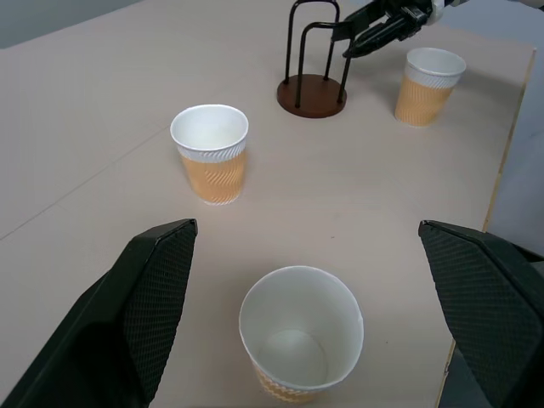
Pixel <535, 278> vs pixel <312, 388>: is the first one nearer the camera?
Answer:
yes
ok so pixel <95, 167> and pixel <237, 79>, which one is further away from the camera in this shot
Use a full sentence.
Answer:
Measured from the camera, the farther of pixel <95, 167> and pixel <237, 79> is pixel <237, 79>.
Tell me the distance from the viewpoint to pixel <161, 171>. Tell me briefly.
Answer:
In camera coordinates, pixel <161, 171> has a depth of 15.7 inches.
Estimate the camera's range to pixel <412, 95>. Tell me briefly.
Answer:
The camera's distance to pixel <412, 95> comes out to 16.8 inches.
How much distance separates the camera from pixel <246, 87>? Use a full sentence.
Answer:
Relative to the camera, pixel <246, 87> sits at a depth of 20.5 inches.
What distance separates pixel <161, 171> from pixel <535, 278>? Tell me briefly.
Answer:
The distance separating pixel <161, 171> and pixel <535, 278> is roughly 15.1 inches.
